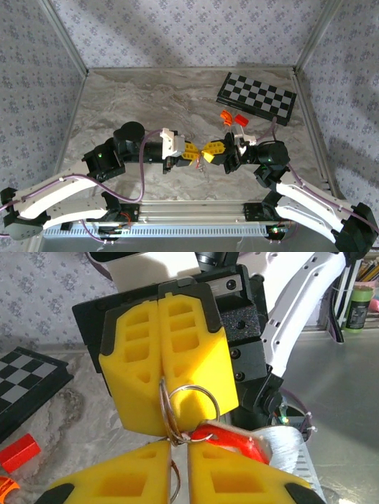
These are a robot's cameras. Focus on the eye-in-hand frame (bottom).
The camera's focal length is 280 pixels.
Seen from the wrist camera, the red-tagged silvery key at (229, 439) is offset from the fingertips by 16 mm to the right.
